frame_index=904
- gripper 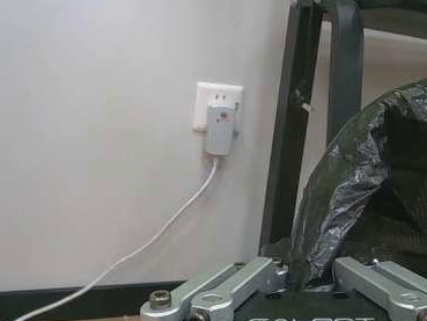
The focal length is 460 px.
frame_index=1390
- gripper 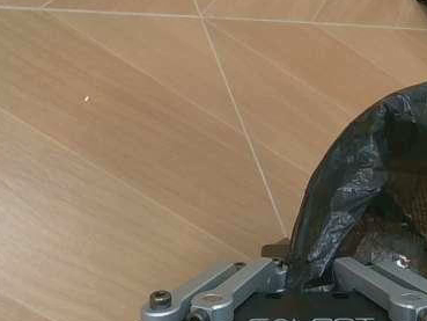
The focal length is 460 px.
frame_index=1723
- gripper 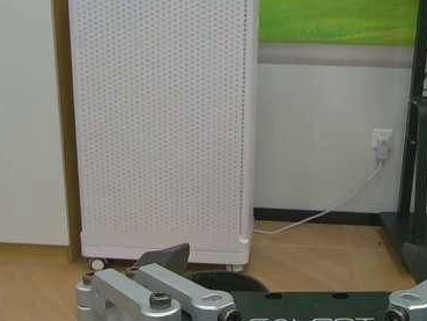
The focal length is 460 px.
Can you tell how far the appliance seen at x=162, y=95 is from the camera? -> 142.1 cm
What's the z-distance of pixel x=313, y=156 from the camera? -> 192.1 cm
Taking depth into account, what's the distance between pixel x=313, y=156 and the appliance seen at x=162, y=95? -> 78.6 cm
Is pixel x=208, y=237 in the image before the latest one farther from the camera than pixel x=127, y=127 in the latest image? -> nope
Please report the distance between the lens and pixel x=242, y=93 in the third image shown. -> 137.9 cm
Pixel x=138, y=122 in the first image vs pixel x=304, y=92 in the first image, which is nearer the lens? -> pixel x=304, y=92 in the first image
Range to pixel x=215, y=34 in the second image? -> 63.7 cm
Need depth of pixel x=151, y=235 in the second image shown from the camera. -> 45.9 cm
